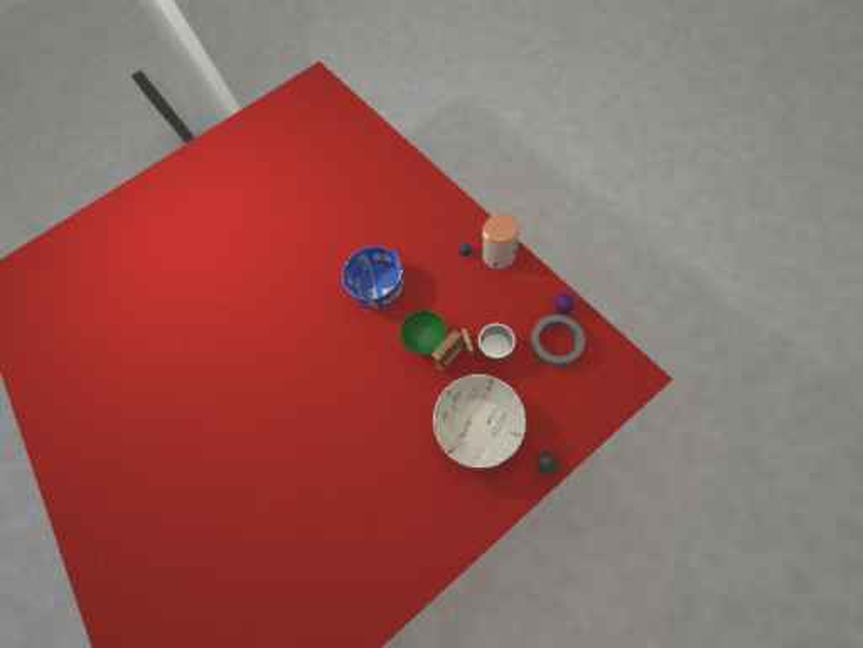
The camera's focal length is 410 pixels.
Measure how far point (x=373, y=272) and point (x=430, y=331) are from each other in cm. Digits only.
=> 20.5
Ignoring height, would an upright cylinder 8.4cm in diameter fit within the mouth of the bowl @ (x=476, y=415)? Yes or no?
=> Yes
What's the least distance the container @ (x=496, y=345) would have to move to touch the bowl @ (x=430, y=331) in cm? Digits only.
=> 6.7
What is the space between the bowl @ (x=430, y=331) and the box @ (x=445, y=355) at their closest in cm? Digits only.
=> 1.4
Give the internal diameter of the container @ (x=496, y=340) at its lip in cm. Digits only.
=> 6.5
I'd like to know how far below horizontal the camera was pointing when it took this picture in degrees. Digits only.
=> 67
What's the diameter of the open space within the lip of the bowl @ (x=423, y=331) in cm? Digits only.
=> 9.4
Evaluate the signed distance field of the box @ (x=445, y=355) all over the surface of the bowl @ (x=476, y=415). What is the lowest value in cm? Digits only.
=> 4.3
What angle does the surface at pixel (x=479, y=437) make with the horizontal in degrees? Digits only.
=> 0
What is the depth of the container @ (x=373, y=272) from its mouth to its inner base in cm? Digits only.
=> 6.0
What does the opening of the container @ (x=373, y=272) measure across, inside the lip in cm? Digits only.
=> 12.6
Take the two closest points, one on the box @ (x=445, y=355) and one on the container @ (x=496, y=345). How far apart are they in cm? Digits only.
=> 3.2
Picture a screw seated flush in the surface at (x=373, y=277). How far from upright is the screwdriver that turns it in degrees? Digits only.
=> 0
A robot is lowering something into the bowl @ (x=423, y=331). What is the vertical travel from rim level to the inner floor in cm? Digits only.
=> 3.1
